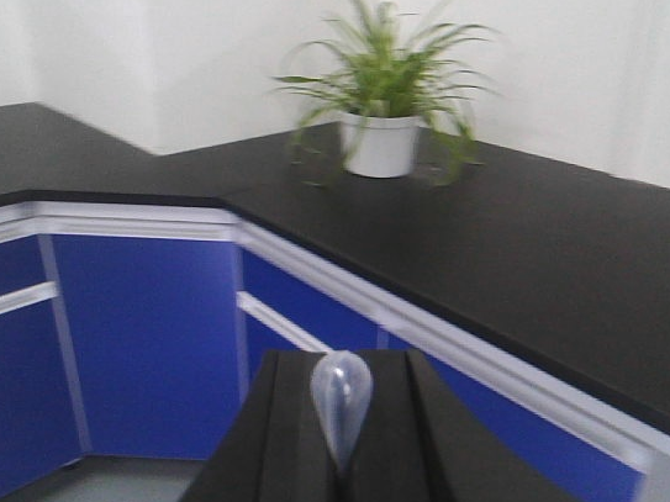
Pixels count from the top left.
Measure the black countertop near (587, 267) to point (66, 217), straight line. Approx. 0.93 m.
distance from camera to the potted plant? Approx. 1.17 m.
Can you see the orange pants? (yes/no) No.
